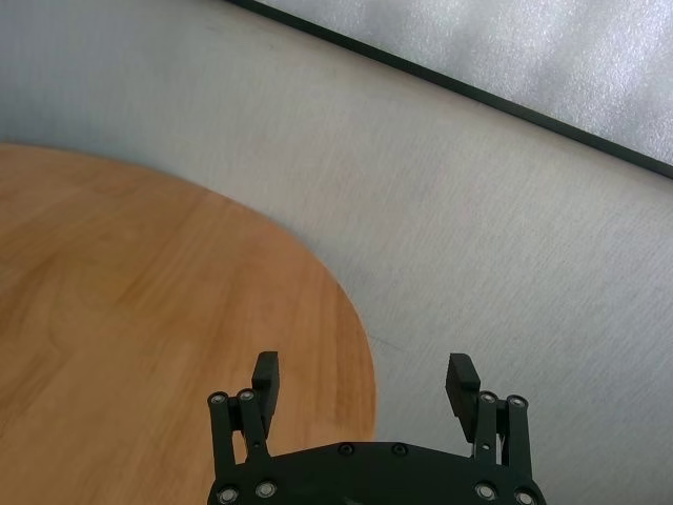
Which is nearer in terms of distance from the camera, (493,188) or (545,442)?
(493,188)

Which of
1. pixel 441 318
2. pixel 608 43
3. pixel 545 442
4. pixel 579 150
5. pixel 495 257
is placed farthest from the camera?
pixel 545 442

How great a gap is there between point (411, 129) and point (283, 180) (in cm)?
18.2

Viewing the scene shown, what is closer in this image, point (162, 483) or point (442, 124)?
point (162, 483)

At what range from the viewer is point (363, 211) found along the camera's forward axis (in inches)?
21.71

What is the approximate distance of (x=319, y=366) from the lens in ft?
1.195

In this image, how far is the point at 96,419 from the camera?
0.259 meters

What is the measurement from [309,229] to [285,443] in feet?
1.107

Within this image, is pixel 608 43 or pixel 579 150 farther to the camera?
pixel 579 150

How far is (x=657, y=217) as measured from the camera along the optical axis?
461 millimetres

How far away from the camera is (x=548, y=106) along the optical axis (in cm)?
42.8

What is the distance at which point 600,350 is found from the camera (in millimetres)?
541

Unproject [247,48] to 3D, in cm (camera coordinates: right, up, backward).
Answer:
(-10.9, 25.3, -50.7)

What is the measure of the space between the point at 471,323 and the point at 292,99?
1.251 ft

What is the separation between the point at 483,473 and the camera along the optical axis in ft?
0.335

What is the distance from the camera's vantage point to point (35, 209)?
0.421 metres

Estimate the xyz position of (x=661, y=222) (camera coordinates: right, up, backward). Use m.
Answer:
(0.366, 0.036, -0.462)

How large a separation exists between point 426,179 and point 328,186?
0.127 meters

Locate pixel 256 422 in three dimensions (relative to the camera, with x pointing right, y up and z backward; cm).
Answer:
(-2.5, -5.3, -13.1)

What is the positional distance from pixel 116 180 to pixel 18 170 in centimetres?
10.1

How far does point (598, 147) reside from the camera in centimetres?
43.0

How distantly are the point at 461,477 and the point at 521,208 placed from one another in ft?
1.485

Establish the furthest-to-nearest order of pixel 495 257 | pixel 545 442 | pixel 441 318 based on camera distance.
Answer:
pixel 545 442 → pixel 441 318 → pixel 495 257
